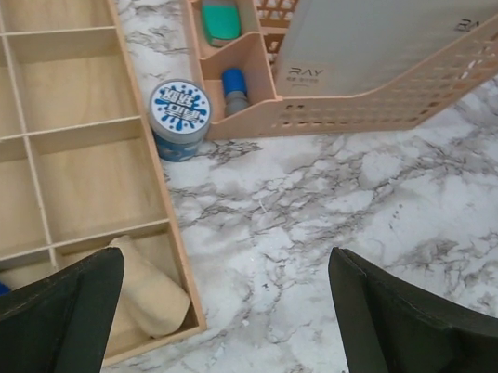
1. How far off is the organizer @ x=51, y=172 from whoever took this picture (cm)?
about 37.9 centimetres
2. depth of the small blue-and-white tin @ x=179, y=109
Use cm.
about 36.4 centimetres
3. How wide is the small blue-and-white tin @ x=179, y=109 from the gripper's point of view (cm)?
about 6.1 centimetres
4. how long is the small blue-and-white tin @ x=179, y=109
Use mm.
about 88 millimetres
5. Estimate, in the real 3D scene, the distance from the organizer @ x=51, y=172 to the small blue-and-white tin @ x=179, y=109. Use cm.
about 15.1 centimetres
